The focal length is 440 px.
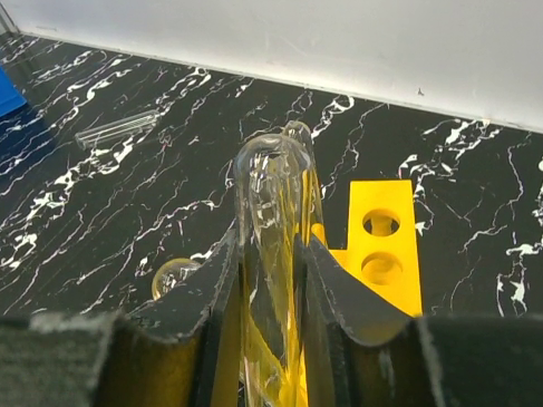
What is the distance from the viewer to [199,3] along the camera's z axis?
0.55 meters

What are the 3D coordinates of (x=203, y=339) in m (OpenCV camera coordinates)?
(-0.011, 0.021, 0.069)

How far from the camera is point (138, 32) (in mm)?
661

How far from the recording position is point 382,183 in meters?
0.28

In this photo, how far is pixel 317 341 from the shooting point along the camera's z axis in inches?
3.34

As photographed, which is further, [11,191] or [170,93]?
[170,93]

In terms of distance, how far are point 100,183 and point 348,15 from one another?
0.32 m

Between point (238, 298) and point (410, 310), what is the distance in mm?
128

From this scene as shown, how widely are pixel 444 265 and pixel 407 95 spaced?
0.726 feet

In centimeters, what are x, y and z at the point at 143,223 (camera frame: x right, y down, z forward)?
(-12.3, 1.9, 42.1)

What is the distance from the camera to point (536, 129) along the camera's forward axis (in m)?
0.41

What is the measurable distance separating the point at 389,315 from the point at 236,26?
0.53 m

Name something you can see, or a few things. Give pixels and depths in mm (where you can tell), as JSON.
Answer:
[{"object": "yellow rack", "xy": [384, 258], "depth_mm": 244}, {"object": "glass tube", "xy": [269, 184]}]

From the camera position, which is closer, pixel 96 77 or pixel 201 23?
pixel 201 23

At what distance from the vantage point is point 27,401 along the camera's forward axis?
3.1cm

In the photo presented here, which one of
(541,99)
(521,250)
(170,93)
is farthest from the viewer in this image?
(170,93)

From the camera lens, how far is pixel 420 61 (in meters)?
0.45

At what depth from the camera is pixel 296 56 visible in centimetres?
53.1
